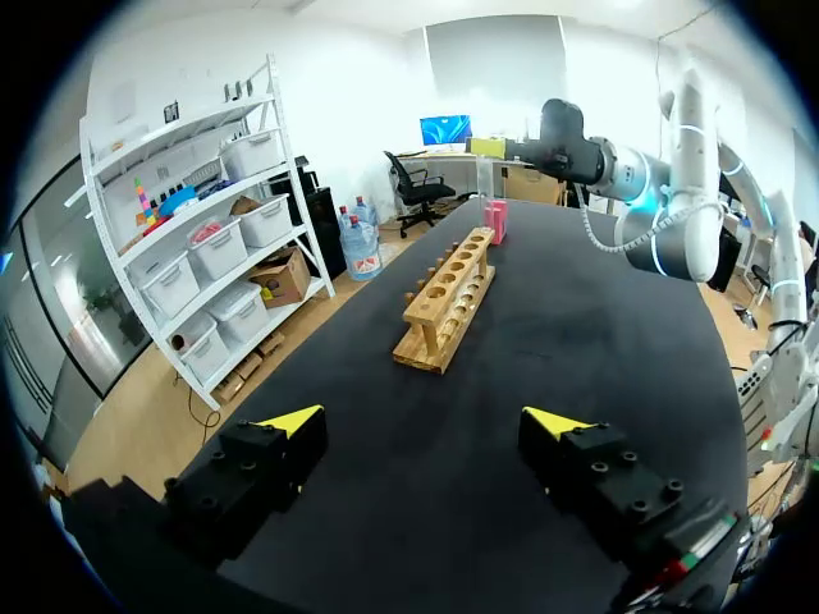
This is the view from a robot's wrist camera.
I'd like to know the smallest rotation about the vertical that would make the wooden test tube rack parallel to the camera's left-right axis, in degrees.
about 61°

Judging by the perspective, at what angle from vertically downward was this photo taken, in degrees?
about 53°

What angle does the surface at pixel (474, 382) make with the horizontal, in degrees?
about 0°

